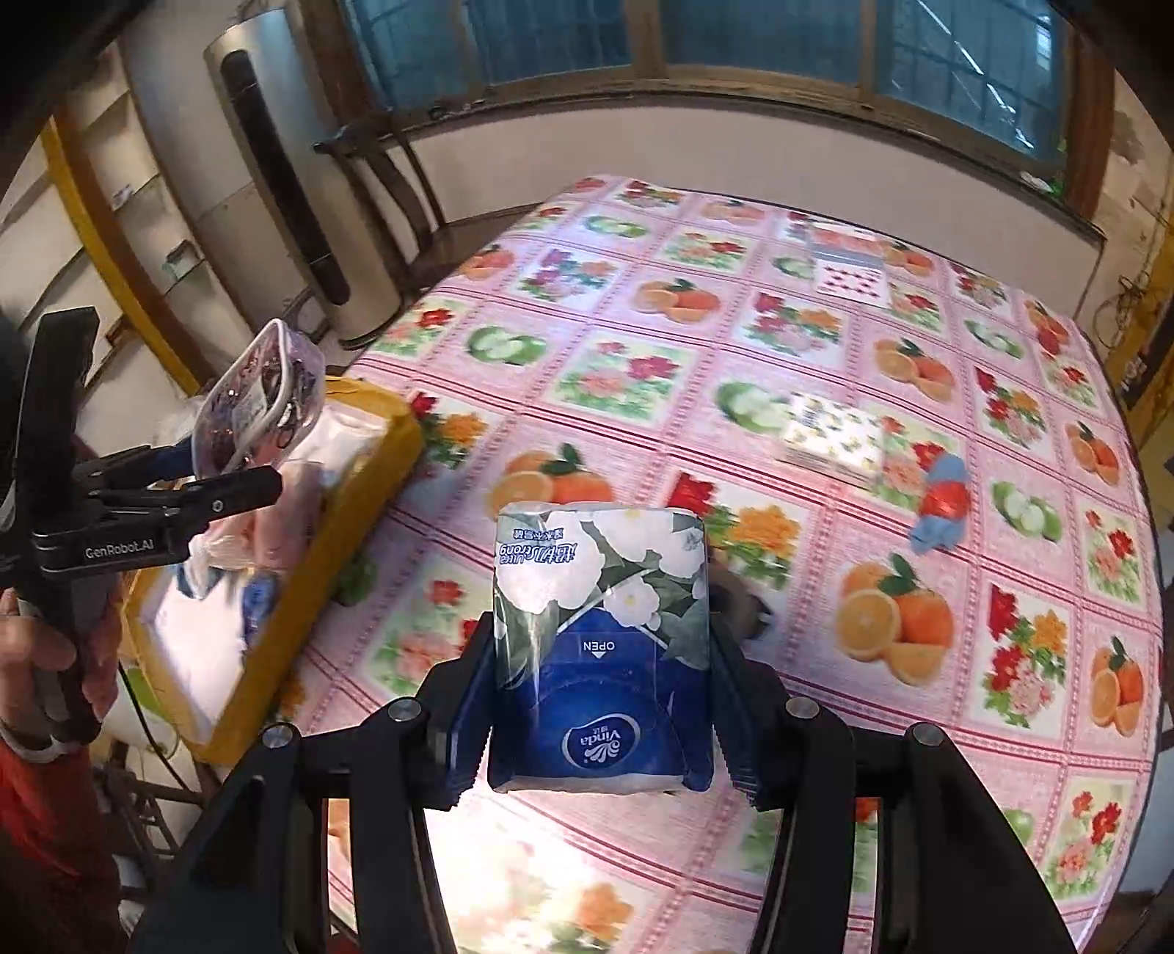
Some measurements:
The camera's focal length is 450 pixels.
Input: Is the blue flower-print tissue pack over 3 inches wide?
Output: No
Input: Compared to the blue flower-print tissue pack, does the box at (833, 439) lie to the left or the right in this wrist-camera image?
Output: right
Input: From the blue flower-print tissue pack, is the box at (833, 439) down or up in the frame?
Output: up
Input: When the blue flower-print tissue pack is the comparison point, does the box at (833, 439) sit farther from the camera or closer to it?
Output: farther
